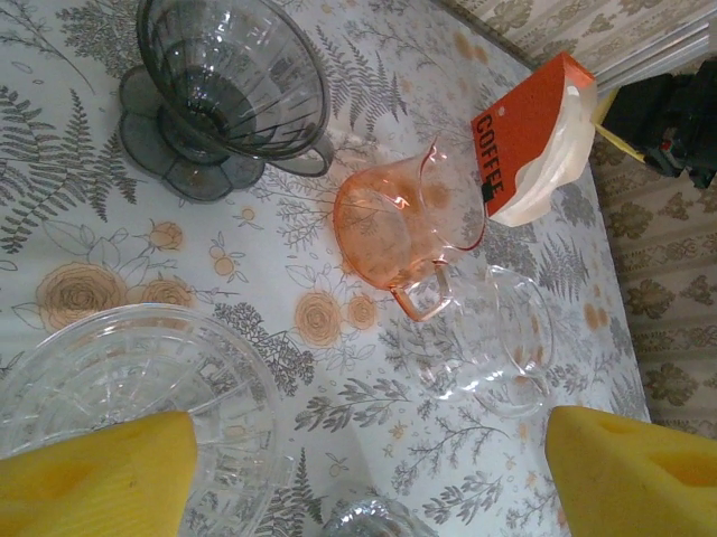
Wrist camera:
How far is pixel (20, 256) from where the picture was taken?
=> 0.212 m
Of pixel (654, 152) and pixel (95, 150), is the latter farther from the camera?
=> no
Checking: how far is pixel (360, 508) from my camera right now?
=> 0.299 m
depth check: pixel (63, 78) beyond pixel (295, 257)?
=> no
Can you tell if pixel (508, 405) is more than 0.9 m away from the camera?
=> no
I want to know how far pixel (95, 150) is from pixel (508, 405).
=> 0.408 m
In the actual world, pixel (360, 508) is how far from pixel (295, 257)?
=> 0.181 m
